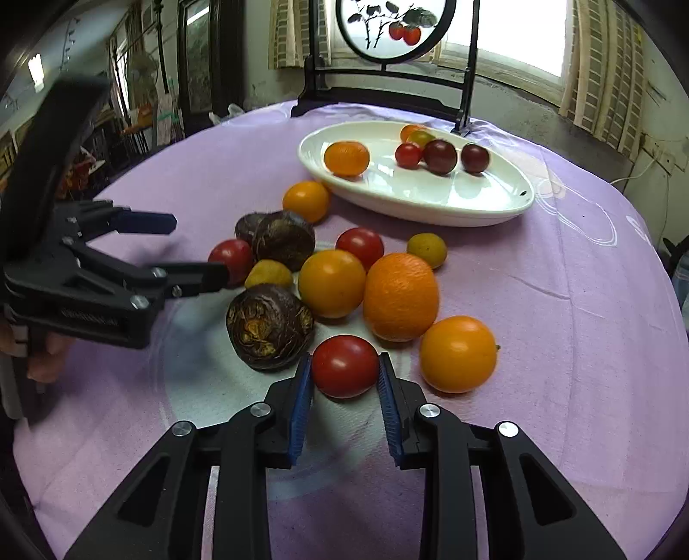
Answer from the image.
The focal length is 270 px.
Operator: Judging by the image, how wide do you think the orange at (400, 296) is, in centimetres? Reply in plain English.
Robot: Side to side, the width of the orange at (400, 296) is about 3.7 centimetres.
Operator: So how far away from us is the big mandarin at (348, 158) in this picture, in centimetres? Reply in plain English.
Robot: The z-distance from the camera to the big mandarin at (348, 158) is 22.3 centimetres.
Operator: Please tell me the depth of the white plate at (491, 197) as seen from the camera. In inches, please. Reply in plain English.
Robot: From the lens, the white plate at (491, 197) is about 9.4 inches away.
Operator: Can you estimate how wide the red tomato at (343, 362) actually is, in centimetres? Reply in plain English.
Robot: The width of the red tomato at (343, 362) is 2.9 centimetres.
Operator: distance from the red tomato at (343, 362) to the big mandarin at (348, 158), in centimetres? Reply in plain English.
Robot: The straight-line distance between the red tomato at (343, 362) and the big mandarin at (348, 158) is 19.3 centimetres.
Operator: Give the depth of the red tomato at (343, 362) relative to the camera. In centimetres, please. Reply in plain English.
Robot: The red tomato at (343, 362) has a depth from the camera of 10.5 centimetres.
